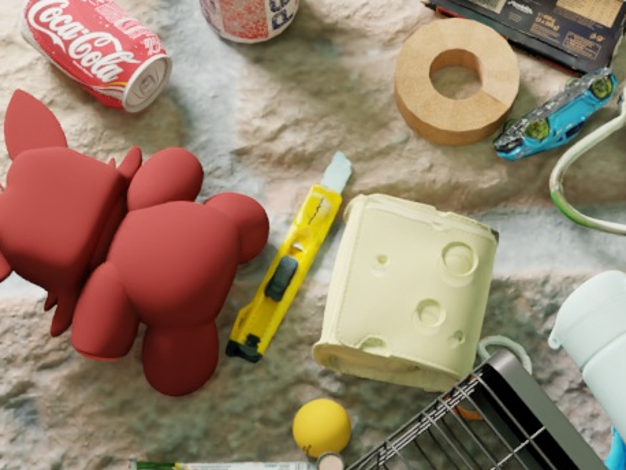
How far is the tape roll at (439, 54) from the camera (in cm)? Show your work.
Endpoints: (456, 18), (456, 146)
Real span ≈ 9.7 cm
Span in pixels = 146 − 18 = 128 px
Focal length ≈ 1250 px
Depth = focal length × real span ÷ span in pixels = 1250 × 9.7 ÷ 128 = 94.7 cm
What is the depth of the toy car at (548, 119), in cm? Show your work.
Endpoints: (498, 156), (616, 76)
Real span ≈ 10.6 cm
Span in pixels = √((616 − 498)² + (156 − 76)²) = 143 px
Depth = focal length × real span ÷ span in pixels = 1250 × 10.6 ÷ 143 = 92.7 cm
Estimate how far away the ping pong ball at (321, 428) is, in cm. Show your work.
Endpoints: (317, 398), (317, 458)
Real span ≈ 4.1 cm
Span in pixels = 458 − 398 = 60 px
Depth = focal length × real span ÷ span in pixels = 1250 × 4.1 ÷ 60 = 85.4 cm
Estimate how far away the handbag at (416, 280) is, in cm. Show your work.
Endpoints: (429, 204), (386, 383)
Real span ≈ 12.7 cm
Span in pixels = √((429 − 386)² + (383 − 204)²) = 184 px
Depth = focal length × real span ÷ span in pixels = 1250 × 12.7 ÷ 184 = 86.3 cm
